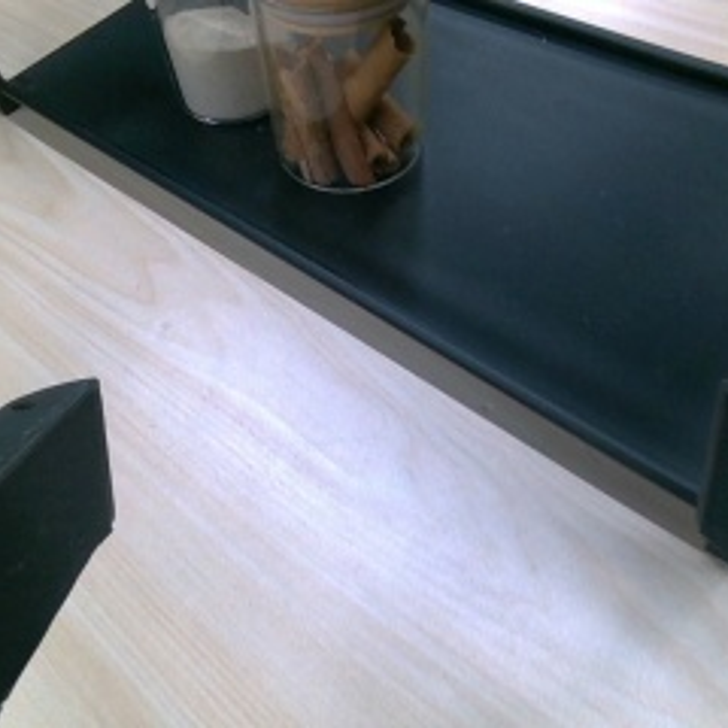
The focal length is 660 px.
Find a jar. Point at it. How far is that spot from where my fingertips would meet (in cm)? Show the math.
Where the fingertips would meet: at (396, 401), depth ≈ 11.2 cm
Jar: at (344, 47), depth ≈ 22.8 cm
Forward = object depth − fingertip depth = 22.8 − 11.2 = 11.6 cm
Right of the fingertips ≈ -0.9 cm
Down from the fingertips ≈ -11.6 cm
Straight-line distance = √(forward² + right² + down²) = √(11.6² + (-0.9)² + (-11.6)²) = 16.4 cm
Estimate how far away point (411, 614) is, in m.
0.195
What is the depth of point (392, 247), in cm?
26.0
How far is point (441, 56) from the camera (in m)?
0.325
